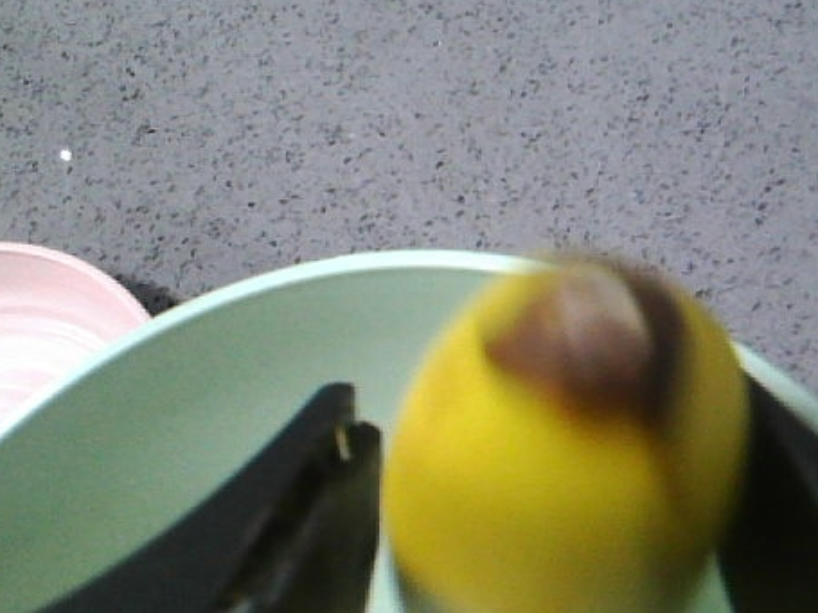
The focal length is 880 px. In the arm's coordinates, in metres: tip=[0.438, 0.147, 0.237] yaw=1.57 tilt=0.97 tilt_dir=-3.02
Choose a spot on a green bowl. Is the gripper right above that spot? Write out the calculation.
Green bowl: at (164, 416)
Where the gripper would land: (538, 441)
Error right in the image ≈ -0.083 m
Error up in the image ≈ 0.026 m
Image right, in the arm's axes = (cos(yaw), sin(yaw)) = (cos(1.57), sin(1.57)) = (0.001, 1.000)
Image up, in the arm's axes = (-sin(yaw), cos(yaw)) = (-1.000, 0.001)
Move = error right × image right + error up × image up = -0.083 × (0.001, 1.000) + 0.026 × (-1.000, 0.001) = (-0.026, -0.083) m
Goal = tip + move = (0.438, 0.147) + (-0.026, -0.083) = (0.412, 0.064) m
Length of the move = √((-0.026)² + (-0.083)²) = 0.087 m
Lined up (within 0.02 m)? 0.087 ≥ 0.02, so no
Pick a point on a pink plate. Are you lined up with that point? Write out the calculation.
Pink plate: at (31, 310)
Where the gripper would land: (538, 441)
Error right in the image ≈ -0.177 m
Error up in the image ≈ 0.091 m
Image right, in the arm's axes = (cos(yaw), sin(yaw)) = (cos(1.57), sin(1.57)) = (0.001, 1.000)
Image up, in the arm's axes = (-sin(yaw), cos(yaw)) = (-1.000, 0.001)
Move = error right × image right + error up × image up = -0.177 × (0.001, 1.000) + 0.091 × (-1.000, 0.001) = (-0.091, -0.177) m
Goal = tip + move = (0.438, 0.147) + (-0.091, -0.177) = (0.347, -0.030) m
Length of the move = √((-0.091)² + (-0.177)²) = 0.199 m
Lined up (within 0.02 m)? 0.199 ≥ 0.02, so no
